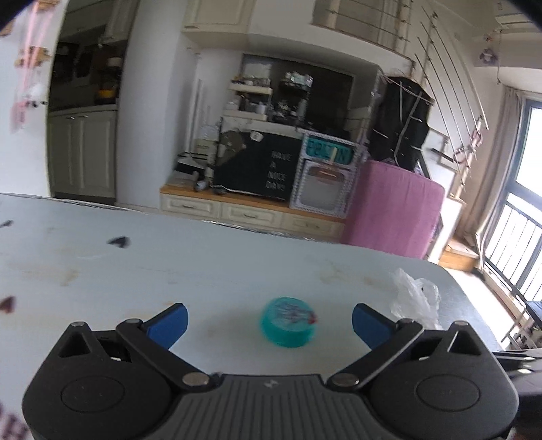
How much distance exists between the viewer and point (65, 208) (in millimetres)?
325

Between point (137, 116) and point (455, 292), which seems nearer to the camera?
point (455, 292)

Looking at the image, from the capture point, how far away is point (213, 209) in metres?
1.92

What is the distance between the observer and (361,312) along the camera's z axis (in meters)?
0.13

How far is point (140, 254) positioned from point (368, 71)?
6.735 ft

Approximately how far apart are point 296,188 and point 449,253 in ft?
5.45

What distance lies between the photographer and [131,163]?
66.58 inches

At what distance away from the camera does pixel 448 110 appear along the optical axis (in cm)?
141.5

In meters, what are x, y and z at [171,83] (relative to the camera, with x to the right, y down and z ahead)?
(-0.710, -1.179, 1.435)

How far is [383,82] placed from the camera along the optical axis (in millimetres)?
1362

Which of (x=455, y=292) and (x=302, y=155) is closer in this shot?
(x=455, y=292)

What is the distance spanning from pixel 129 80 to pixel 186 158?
863mm

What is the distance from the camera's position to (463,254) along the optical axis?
203.9 centimetres

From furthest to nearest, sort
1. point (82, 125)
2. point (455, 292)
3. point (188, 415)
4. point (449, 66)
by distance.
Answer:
point (82, 125), point (449, 66), point (455, 292), point (188, 415)

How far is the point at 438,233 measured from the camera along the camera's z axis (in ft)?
6.42

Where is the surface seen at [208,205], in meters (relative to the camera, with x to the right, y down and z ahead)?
(-0.478, -0.316, 1.899)

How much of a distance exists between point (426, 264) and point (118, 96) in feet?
7.04

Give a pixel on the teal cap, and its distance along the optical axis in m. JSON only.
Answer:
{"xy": [288, 322], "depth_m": 0.205}

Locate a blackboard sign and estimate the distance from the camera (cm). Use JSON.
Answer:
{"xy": [257, 166], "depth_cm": 181.5}

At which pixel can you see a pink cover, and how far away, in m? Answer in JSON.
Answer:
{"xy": [393, 210], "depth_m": 1.643}
